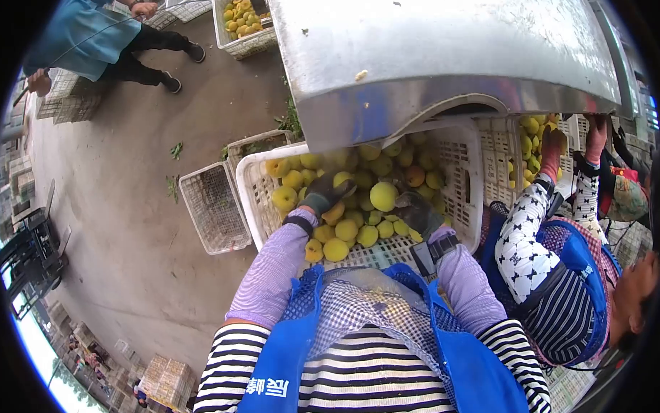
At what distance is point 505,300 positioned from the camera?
338 millimetres

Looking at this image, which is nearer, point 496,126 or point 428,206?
point 428,206

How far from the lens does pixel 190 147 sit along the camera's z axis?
132.5cm

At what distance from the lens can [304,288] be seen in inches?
11.69

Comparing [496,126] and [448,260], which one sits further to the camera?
[496,126]

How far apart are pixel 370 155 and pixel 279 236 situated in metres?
0.329

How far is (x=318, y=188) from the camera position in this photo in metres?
0.495

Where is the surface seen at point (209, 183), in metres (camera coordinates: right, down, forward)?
(-0.860, -0.163, 1.403)

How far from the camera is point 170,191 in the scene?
1.383 metres

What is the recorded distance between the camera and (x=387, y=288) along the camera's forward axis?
273 mm

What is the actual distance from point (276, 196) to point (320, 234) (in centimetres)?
16.4

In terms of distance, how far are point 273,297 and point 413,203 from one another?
299 mm

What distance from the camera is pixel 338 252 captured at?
597mm

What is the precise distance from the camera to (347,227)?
57.7cm

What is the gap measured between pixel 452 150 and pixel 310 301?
1.671 ft

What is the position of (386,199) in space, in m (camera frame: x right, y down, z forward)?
(0.117, -0.015, 0.446)

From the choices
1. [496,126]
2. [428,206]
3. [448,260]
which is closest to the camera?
[448,260]

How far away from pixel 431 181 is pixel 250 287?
0.540 m

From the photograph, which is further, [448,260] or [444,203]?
[444,203]

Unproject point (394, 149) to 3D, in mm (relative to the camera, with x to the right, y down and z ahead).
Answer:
(174, -153, 565)

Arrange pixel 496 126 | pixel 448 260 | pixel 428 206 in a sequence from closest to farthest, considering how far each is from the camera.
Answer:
1. pixel 448 260
2. pixel 428 206
3. pixel 496 126

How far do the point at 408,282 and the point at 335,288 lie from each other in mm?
159

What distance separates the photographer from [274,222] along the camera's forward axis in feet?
1.806
